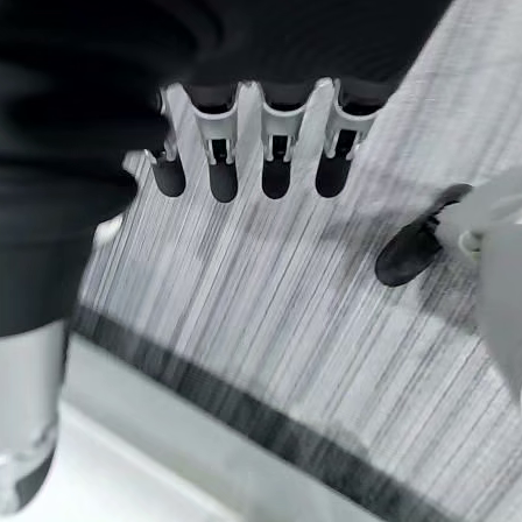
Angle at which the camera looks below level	78°
